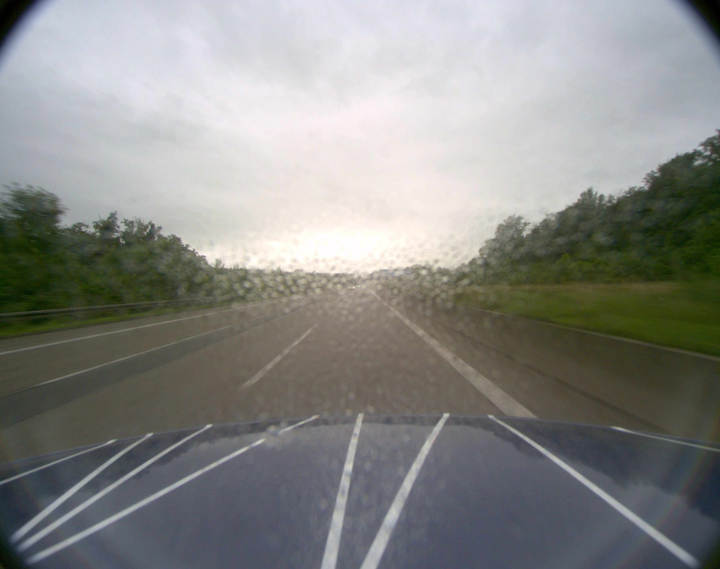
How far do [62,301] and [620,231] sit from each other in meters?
65.5

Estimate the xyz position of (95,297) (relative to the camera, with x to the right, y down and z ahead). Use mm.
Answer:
(-18307, 666, 17399)

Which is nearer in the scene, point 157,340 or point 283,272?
point 157,340

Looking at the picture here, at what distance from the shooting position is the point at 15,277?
14.2m

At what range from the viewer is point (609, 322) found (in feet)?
12.4

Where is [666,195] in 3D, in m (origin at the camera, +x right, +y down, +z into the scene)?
(39.58, -11.95, 32.82)

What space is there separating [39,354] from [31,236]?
33.7ft

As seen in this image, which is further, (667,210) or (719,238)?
(667,210)

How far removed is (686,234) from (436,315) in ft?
138

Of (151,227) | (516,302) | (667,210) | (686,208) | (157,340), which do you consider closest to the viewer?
(516,302)

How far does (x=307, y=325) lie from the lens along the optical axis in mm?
10601

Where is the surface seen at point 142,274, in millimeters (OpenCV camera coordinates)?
(-16987, -970, 19589)

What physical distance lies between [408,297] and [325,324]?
789 centimetres

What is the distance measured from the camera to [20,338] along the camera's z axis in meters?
9.09

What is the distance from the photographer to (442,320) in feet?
30.7

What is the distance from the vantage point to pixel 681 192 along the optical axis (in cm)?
3097

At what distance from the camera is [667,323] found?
3.12m

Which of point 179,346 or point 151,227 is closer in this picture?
point 179,346

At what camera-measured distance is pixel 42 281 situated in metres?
13.2

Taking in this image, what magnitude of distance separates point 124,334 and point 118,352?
379 cm

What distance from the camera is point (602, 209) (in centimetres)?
4477

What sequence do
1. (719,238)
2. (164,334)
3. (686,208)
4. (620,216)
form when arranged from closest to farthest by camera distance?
(164,334)
(719,238)
(686,208)
(620,216)

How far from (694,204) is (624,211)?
1572 centimetres
